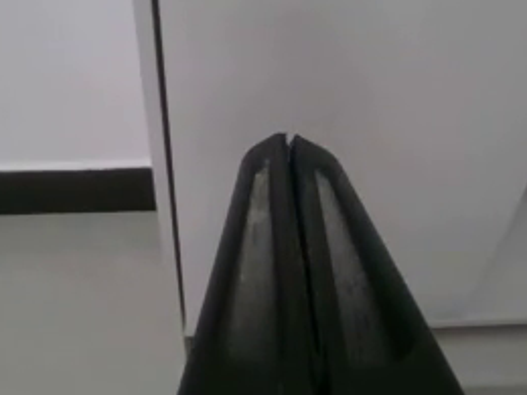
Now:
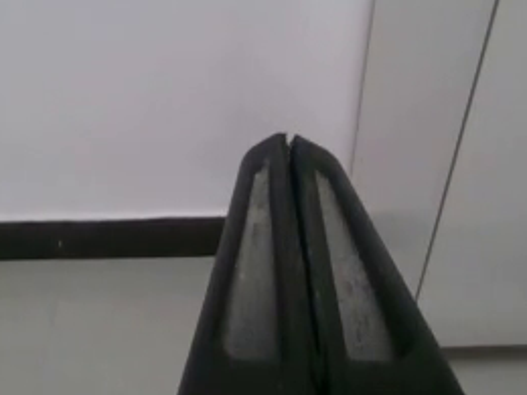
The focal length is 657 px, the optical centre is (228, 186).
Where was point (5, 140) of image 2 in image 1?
out of view
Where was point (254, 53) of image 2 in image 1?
out of view
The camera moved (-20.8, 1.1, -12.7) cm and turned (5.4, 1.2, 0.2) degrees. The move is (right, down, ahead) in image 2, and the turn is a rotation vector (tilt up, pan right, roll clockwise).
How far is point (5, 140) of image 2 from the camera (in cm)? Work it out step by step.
Match in image 1: out of view, so can't triangulate
Depth: about 71.6 cm
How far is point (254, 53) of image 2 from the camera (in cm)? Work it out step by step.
Match in image 1: out of view, so can't triangulate
Depth: about 66.9 cm
